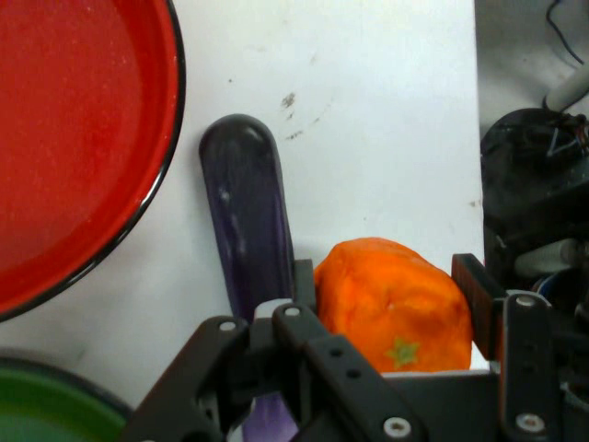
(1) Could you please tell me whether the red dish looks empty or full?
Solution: The visible part looks empty.
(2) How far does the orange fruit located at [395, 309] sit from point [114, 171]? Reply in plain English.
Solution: It's about 16.4 centimetres.
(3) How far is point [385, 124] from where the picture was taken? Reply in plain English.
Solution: About 28.8 centimetres from the camera.
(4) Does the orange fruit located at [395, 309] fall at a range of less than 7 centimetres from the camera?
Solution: no
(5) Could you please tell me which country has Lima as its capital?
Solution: Peru.
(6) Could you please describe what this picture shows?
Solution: A robotic gripper is around an orange fruit-like object on a white surface, with a dark purple eggplant-like object, a red dish with a black rim and part of a green dish nearby.
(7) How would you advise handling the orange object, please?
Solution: Grip it gently around its sides.
